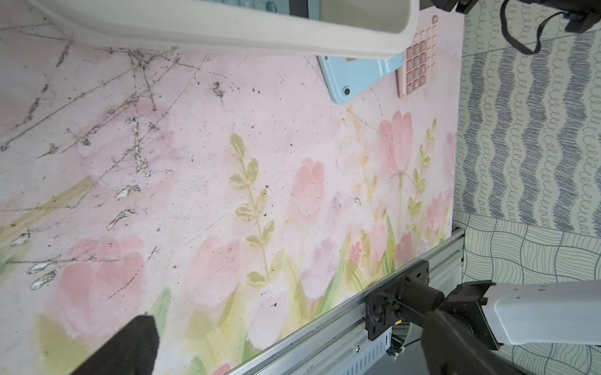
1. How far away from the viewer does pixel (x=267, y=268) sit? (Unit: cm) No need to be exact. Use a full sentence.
Measured from the camera, pixel (x=267, y=268) is 32 cm away.
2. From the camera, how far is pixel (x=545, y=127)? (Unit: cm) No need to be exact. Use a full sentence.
Measured from the camera, pixel (x=545, y=127) is 59 cm away.
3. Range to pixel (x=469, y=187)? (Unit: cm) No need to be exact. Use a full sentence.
In camera coordinates, pixel (x=469, y=187) has a depth of 71 cm.
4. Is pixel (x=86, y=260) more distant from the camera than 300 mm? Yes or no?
No
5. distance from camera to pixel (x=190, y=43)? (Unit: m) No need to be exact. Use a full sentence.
Relative to the camera, pixel (x=190, y=43) sits at a depth of 0.10 m.
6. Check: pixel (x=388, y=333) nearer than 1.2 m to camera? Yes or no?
Yes
